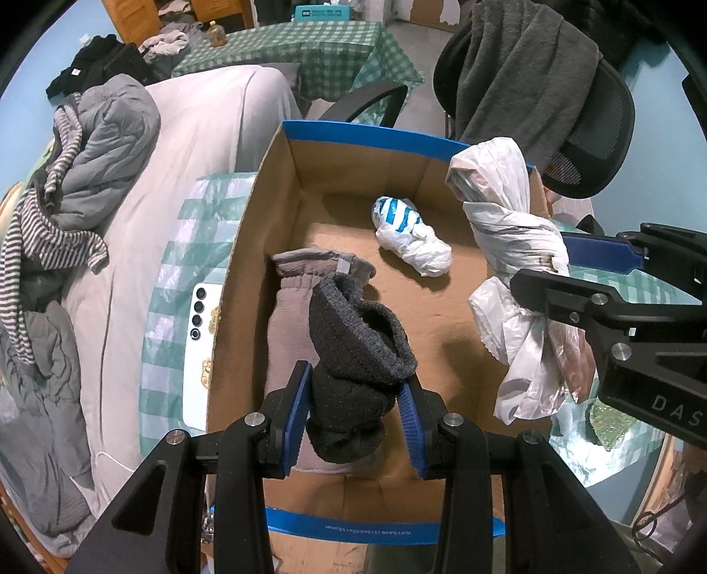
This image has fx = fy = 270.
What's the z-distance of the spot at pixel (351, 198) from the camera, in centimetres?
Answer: From where the picture was taken, the spot at pixel (351, 198) is about 28.3 centimetres away.
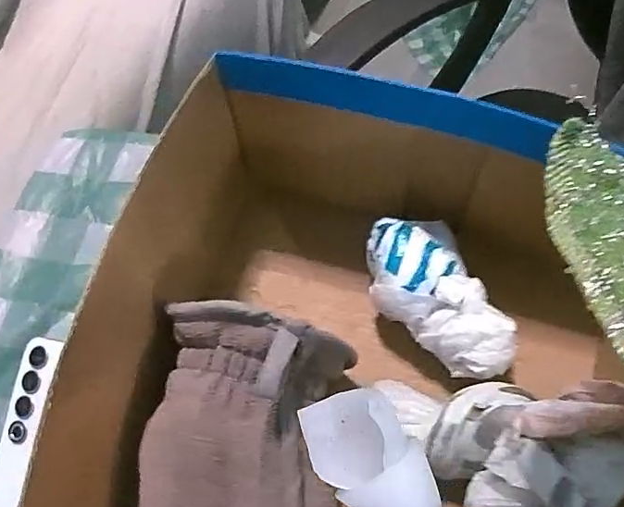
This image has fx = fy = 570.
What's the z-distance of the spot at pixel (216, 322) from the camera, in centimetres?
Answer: From where the picture was taken, the spot at pixel (216, 322) is about 23.6 centimetres away.
